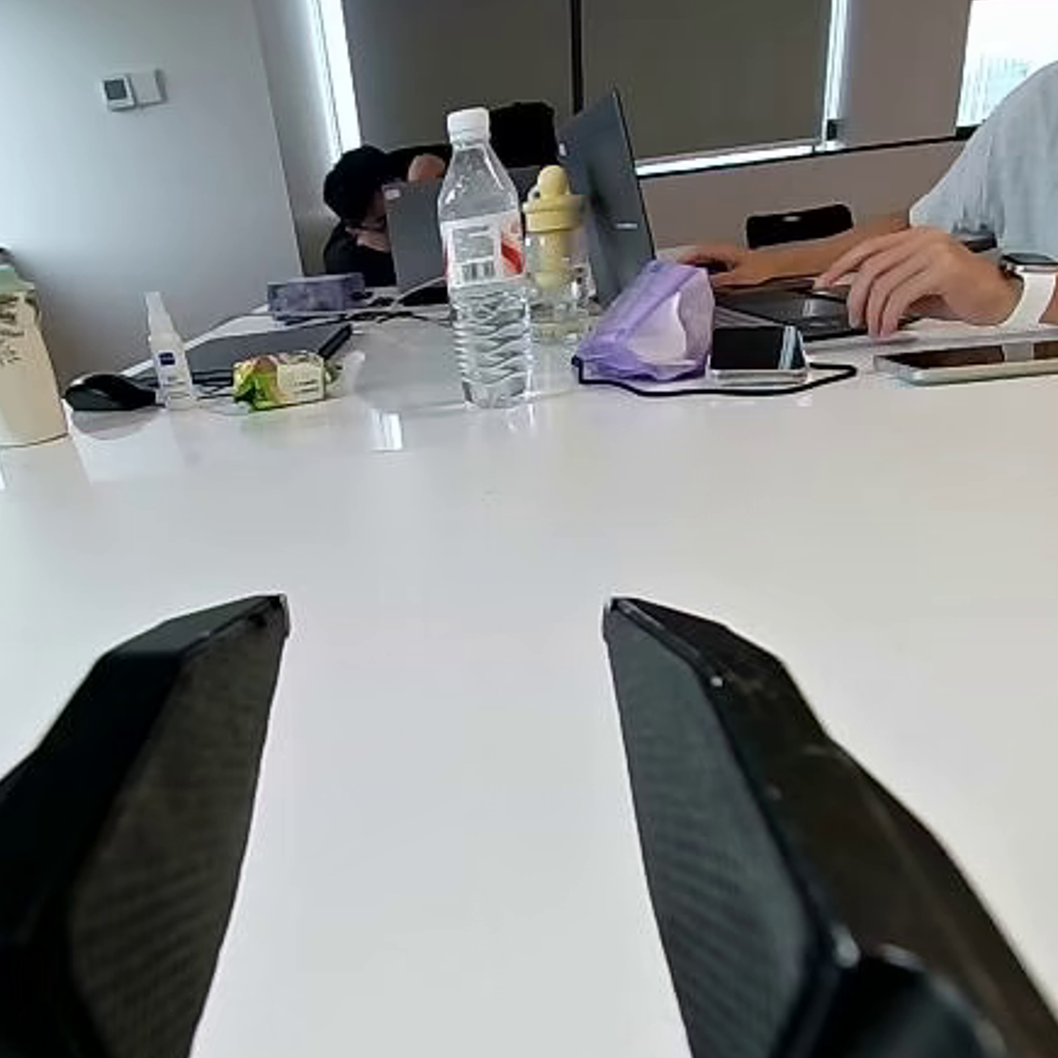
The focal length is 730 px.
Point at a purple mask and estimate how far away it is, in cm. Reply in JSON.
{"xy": [655, 327], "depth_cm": 65.6}
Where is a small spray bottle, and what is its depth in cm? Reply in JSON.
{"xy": [173, 353], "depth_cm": 76.4}
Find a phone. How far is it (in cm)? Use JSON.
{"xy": [998, 358], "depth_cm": 59.0}
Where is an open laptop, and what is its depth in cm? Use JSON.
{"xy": [609, 193], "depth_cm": 79.3}
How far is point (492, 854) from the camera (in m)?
0.206
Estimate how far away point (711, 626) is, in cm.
8.1
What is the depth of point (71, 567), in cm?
43.7
